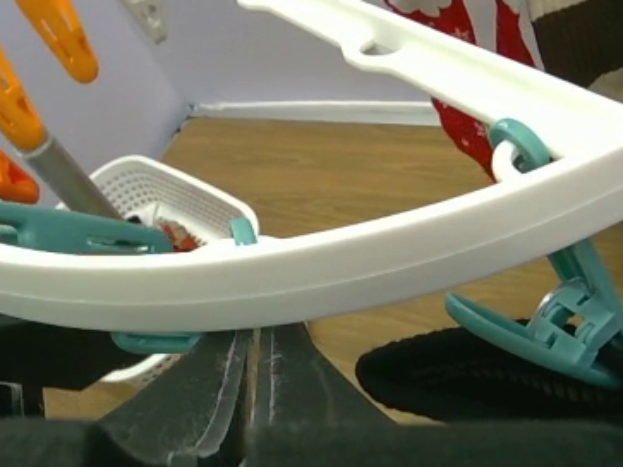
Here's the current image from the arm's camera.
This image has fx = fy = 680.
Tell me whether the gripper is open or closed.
Closed, or nearly so
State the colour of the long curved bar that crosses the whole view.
The long curved bar is white.
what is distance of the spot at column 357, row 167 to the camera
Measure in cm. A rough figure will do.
Approximately 83 cm
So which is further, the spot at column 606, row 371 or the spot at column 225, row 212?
The spot at column 225, row 212
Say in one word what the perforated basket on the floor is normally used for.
Storage
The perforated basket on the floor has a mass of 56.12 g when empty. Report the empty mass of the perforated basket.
The perforated basket has an empty mass of 56.12 g.
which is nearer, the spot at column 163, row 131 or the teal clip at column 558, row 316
The teal clip at column 558, row 316
